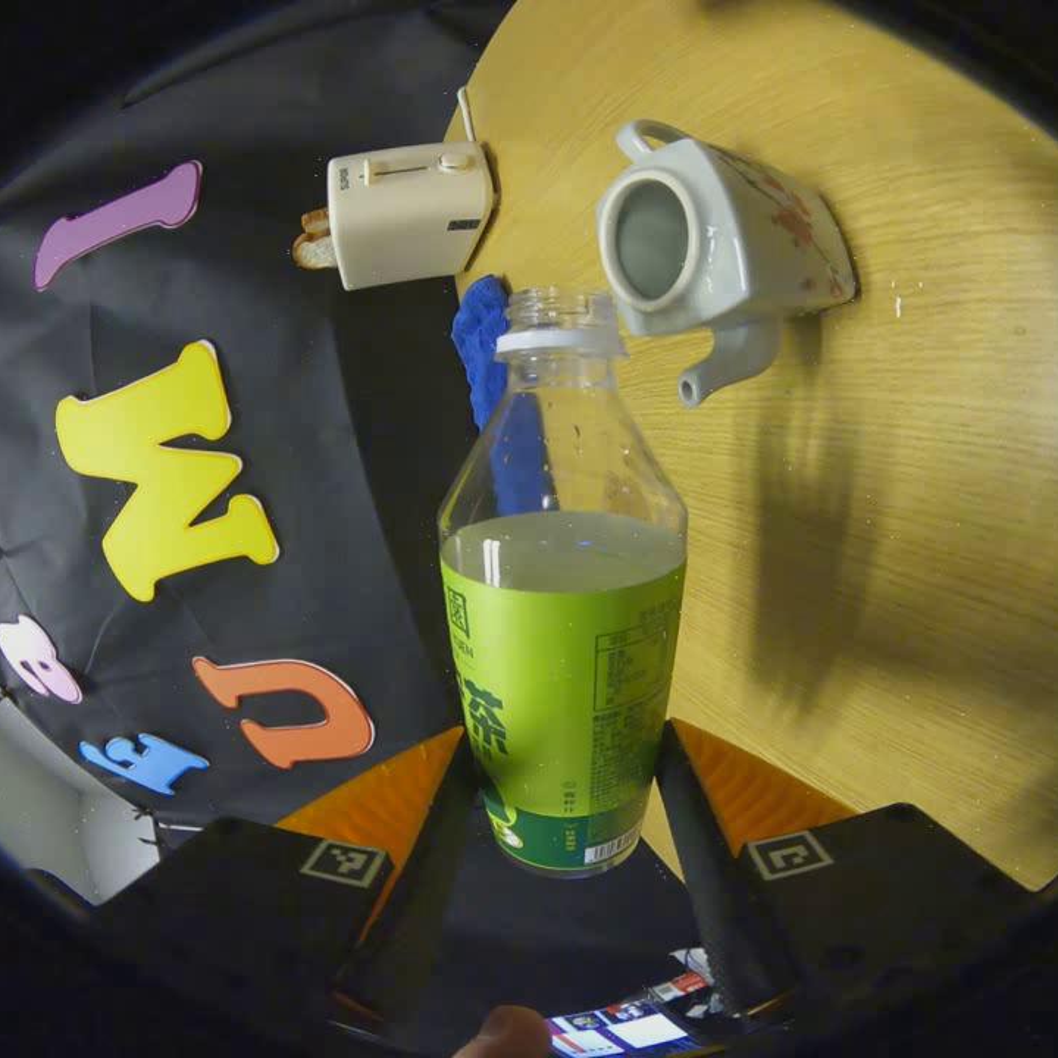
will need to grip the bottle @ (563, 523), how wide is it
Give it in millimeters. About 51 millimetres
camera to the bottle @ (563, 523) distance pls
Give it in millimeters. About 91 millimetres
